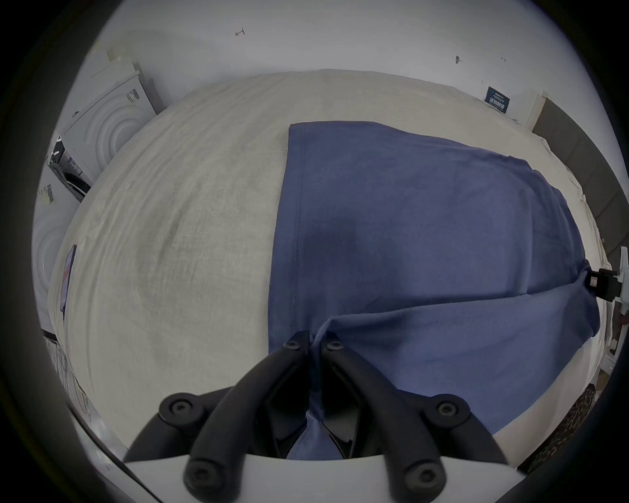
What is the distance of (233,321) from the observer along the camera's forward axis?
0.119 m

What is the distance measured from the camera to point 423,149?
0.620ft

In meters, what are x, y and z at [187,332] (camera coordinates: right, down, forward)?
(-0.101, 0.064, 0.116)

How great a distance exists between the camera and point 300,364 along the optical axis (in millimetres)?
76

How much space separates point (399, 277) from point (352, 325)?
0.048 meters

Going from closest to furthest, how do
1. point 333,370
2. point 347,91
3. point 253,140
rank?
point 333,370, point 253,140, point 347,91

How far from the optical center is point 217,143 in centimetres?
22.1

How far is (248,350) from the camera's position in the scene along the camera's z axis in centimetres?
11.0

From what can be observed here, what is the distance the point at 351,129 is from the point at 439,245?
174mm

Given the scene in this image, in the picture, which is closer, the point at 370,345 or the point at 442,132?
the point at 370,345

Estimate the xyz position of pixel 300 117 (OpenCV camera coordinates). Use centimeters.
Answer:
(-2.2, -20.5, 23.4)

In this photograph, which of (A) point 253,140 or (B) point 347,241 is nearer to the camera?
(B) point 347,241

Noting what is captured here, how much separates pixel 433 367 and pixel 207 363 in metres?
0.162

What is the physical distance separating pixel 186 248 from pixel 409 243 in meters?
0.196

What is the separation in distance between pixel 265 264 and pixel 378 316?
88mm

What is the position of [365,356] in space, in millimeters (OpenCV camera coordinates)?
(33, 68, 106)

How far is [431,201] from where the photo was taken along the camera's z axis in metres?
0.151

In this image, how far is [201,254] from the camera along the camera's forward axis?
0.143 meters

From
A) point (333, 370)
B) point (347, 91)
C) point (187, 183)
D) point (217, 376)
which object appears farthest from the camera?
point (347, 91)

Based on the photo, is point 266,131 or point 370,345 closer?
point 370,345

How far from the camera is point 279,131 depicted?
0.215m

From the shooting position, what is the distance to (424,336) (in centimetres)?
10.4

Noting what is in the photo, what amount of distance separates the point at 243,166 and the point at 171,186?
112mm
